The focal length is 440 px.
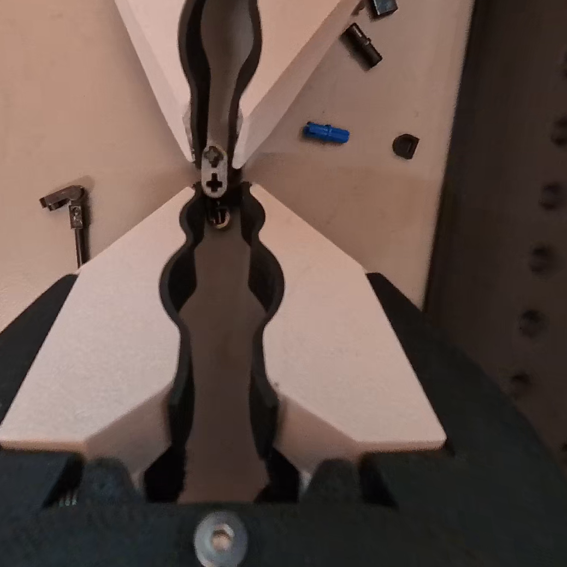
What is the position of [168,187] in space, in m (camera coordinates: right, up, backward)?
(-0.041, 0.035, -0.146)

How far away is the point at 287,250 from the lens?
4.03 inches

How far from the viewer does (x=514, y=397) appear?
0.551ft

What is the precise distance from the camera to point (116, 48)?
13.4cm

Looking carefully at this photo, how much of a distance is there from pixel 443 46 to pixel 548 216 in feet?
0.230

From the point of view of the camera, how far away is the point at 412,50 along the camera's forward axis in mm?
158

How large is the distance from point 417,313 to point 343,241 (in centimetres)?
7.9

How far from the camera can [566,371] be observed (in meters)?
0.171

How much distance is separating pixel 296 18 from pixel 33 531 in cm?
10.0

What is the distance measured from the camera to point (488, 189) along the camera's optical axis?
0.520 feet

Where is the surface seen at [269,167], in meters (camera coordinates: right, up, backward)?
(-0.006, 0.043, -0.154)

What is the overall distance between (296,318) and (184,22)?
2.74 inches

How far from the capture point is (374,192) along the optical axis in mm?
165

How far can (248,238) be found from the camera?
12.7cm

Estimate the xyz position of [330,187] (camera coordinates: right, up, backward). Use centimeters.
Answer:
(1.6, 3.7, -16.1)

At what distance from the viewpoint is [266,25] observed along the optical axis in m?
0.091
